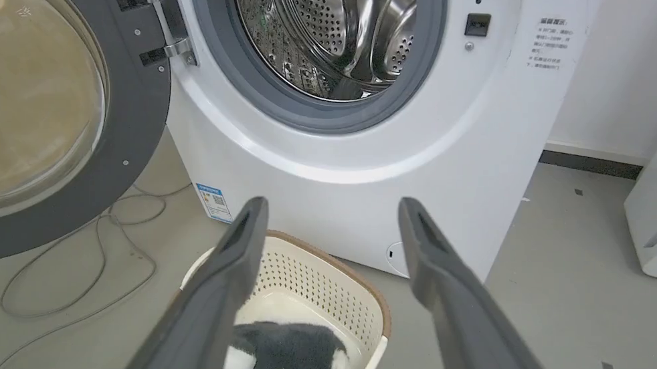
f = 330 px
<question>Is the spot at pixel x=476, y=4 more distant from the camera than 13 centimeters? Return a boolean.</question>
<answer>true</answer>
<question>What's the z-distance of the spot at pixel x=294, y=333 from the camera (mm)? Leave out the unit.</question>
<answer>465</answer>
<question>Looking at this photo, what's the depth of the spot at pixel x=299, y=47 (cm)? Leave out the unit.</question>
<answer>81.1</answer>
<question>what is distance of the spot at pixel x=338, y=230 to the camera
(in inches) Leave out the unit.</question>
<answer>24.2</answer>
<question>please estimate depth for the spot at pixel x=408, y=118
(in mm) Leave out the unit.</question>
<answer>437</answer>
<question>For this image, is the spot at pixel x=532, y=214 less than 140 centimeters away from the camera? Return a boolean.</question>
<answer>true</answer>
